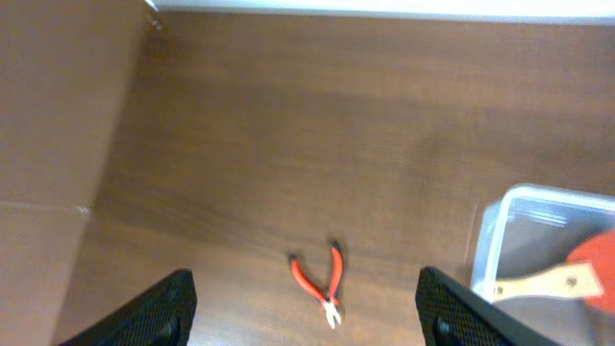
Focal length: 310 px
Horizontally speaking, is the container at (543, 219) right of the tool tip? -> Yep
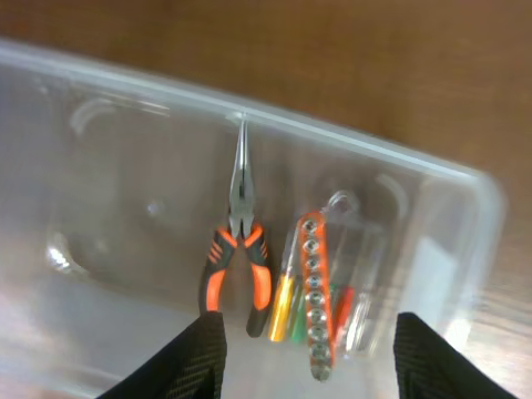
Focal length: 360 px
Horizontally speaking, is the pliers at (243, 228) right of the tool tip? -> Nope
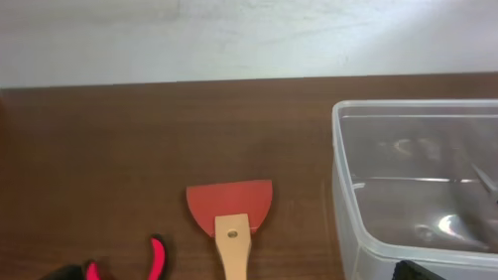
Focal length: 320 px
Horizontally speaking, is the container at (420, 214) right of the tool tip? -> Yep
